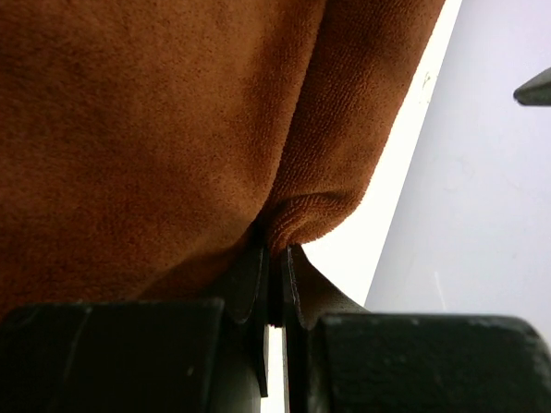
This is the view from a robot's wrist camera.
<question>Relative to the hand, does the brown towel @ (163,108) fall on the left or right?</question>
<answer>left</answer>
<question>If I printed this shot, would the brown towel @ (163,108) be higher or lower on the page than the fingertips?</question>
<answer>higher</answer>
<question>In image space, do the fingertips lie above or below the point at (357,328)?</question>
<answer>above</answer>
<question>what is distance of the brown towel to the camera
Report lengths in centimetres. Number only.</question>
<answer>8.4</answer>
